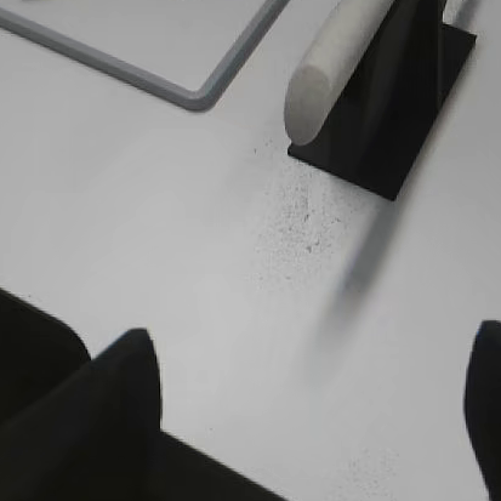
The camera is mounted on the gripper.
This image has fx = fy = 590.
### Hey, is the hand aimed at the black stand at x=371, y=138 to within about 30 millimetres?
nope

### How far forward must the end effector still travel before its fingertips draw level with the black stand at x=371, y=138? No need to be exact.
~271 millimetres

